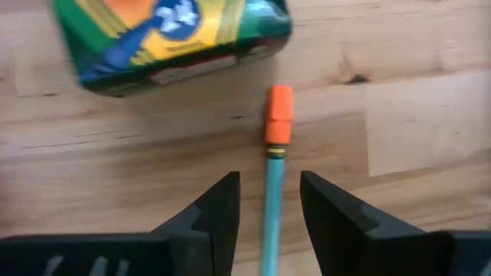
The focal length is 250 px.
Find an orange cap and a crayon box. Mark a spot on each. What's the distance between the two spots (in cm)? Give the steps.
Orange cap: pixel (277, 115), depth ≈ 11.0 cm
Crayon box: pixel (176, 34), depth ≈ 8.1 cm
Offset across the image ≈ 4.3 cm
Depth offset = 11.0 - 8.1 = 2.9 cm
Total distance = √(offset across the image² + depth offset²) = √(4.3² + 2.9²) = 5.2 cm
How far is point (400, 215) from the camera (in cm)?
12.3
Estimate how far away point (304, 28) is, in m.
0.11
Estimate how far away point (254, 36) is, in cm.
8.4
